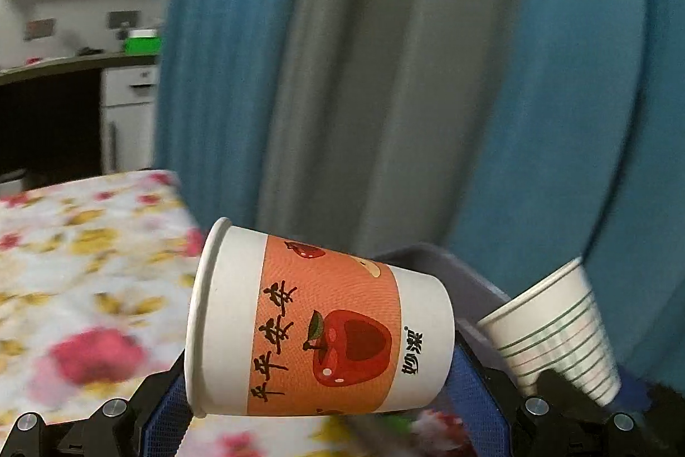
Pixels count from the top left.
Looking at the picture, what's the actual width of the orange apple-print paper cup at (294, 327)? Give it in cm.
roughly 5.1 cm
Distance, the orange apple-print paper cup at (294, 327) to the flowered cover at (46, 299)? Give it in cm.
roughly 30.7 cm
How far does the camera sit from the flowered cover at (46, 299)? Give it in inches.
roughly 9.6 in
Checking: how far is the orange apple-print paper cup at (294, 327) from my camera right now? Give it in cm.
roughly 8.8 cm
